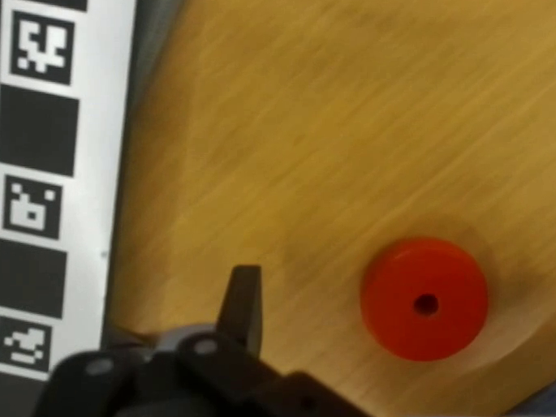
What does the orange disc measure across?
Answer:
~1.4 inches
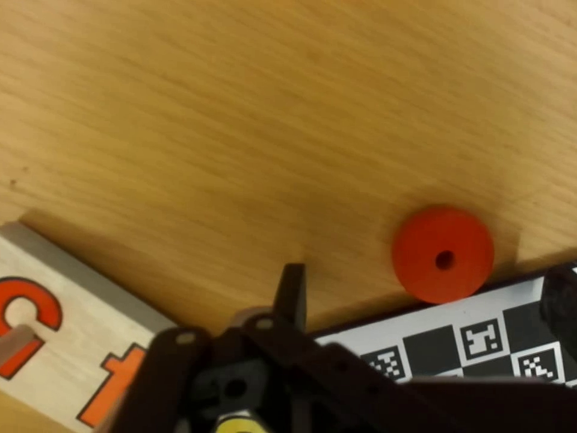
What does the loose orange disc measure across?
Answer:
~1.5 inches
